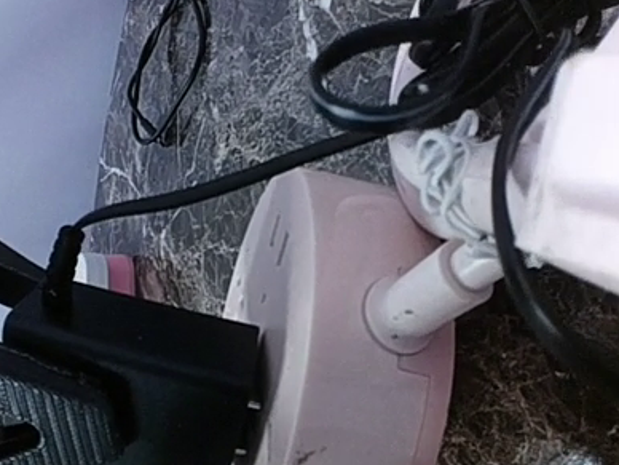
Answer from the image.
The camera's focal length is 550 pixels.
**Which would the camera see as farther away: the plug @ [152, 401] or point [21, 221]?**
point [21, 221]

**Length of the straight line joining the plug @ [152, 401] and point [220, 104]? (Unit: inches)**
7.8 in

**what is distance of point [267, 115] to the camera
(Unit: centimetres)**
22.6 cm

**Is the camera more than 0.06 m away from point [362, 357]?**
yep

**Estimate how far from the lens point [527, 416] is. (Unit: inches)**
4.6 in

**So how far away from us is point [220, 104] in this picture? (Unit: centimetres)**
26.7 cm

